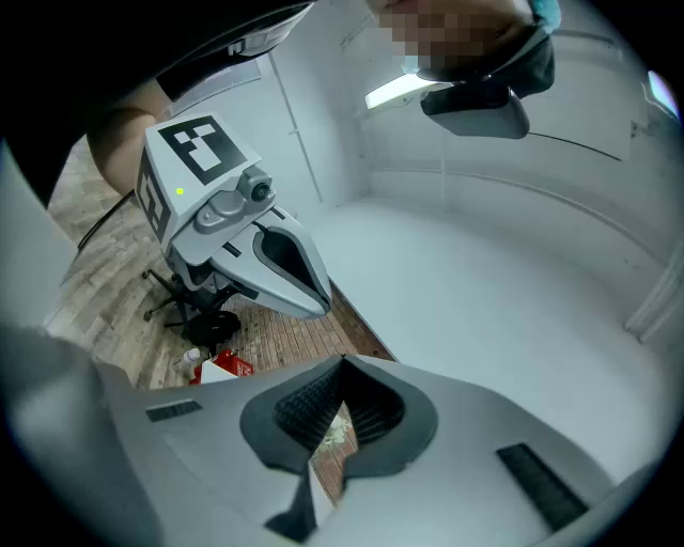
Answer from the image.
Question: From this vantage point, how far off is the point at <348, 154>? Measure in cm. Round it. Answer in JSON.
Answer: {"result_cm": 238}

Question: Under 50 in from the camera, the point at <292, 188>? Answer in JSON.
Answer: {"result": false}

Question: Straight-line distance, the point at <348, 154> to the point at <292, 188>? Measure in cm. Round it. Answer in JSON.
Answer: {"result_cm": 114}

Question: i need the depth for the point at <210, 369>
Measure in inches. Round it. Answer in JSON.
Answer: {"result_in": 18}

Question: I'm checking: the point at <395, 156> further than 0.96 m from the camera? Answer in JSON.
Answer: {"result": true}

